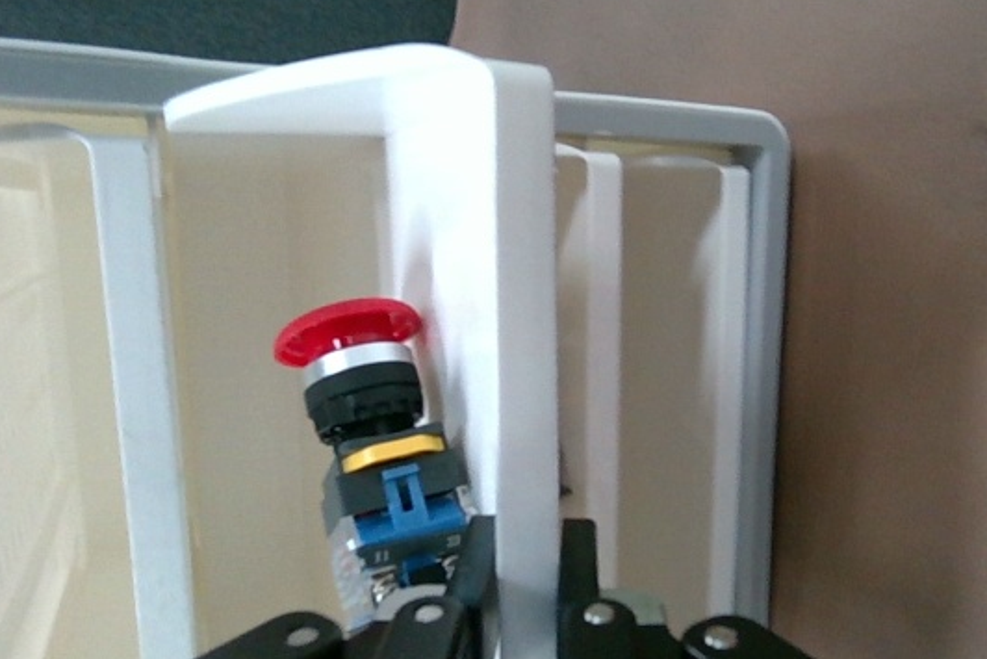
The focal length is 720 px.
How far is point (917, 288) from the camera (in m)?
0.236
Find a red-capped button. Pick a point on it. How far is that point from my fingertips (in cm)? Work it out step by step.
Where the fingertips would meet: pixel (532, 586), depth ≈ 16.4 cm
Red-capped button: pixel (368, 320), depth ≈ 18.4 cm
Ahead = object depth − fingertip depth = 18.4 − 16.4 = 2.0 cm
Right of the fingertips ≈ -4.3 cm
Down from the fingertips ≈ -6.1 cm
Distance = √(ahead² + right² + down²) = √(2.0² + (-4.3)² + (-6.1)²) = 7.7 cm
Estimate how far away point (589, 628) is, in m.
0.115
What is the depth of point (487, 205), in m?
0.127
